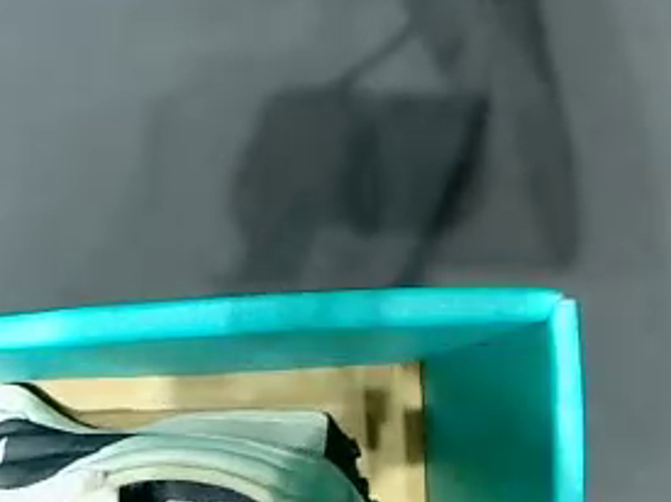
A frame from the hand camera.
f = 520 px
Q: Check which of the spot at (67, 456) and the spot at (355, 20) is farther from the camera.
A: The spot at (355, 20) is deeper.
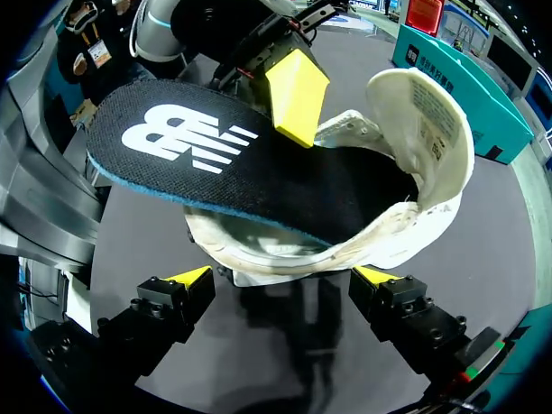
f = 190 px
Q: Check which of the spot at (244, 151) and the spot at (253, 268) is farther from the camera.
A: The spot at (253, 268) is deeper.
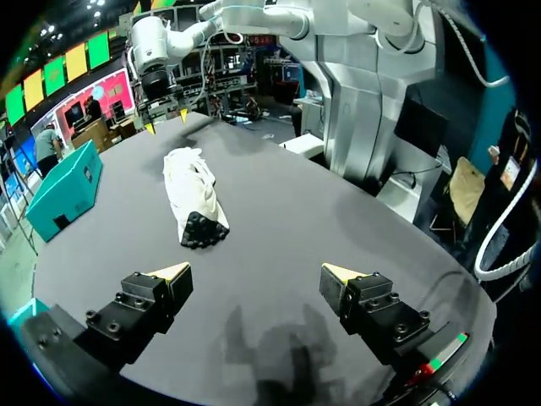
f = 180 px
Q: Check which of the spot at (218, 319) and the spot at (163, 249) is farther from the camera.
A: The spot at (163, 249) is deeper.
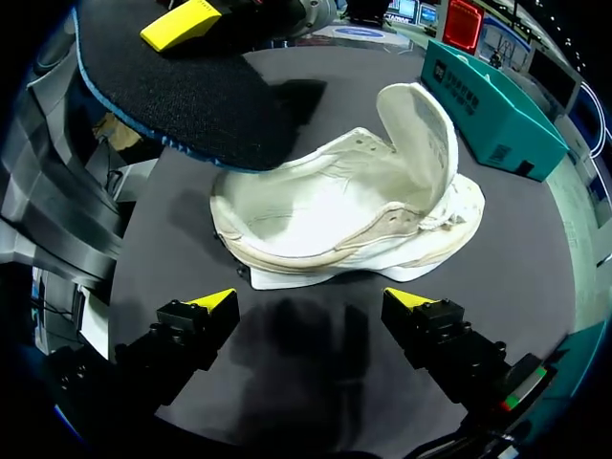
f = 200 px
Q: Check which of the spot at (231, 188) and the spot at (154, 313) is farther from the camera.
A: The spot at (154, 313) is deeper.
